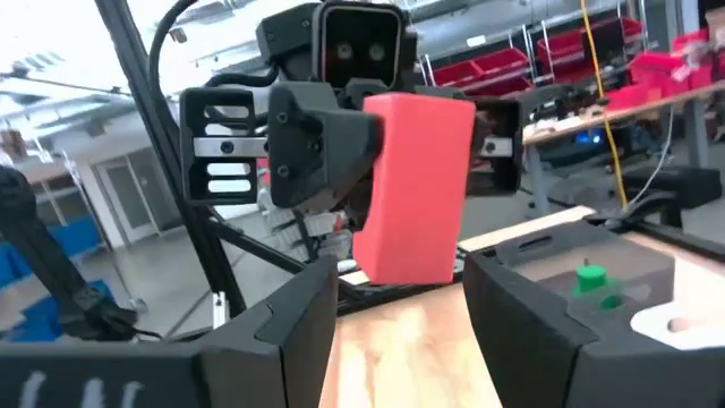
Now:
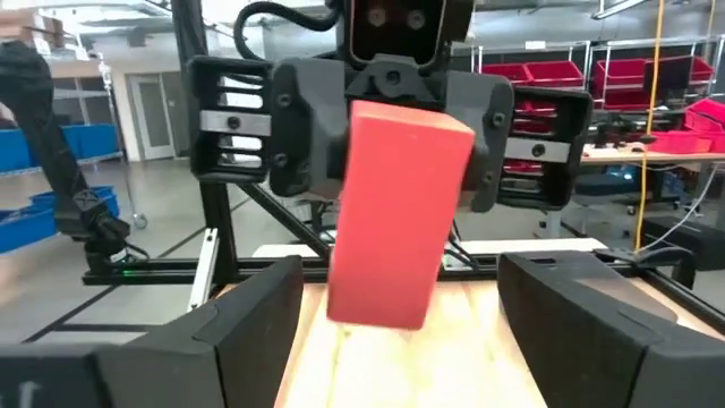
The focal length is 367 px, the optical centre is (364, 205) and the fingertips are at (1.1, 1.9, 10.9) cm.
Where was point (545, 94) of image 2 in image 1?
[484, 102]
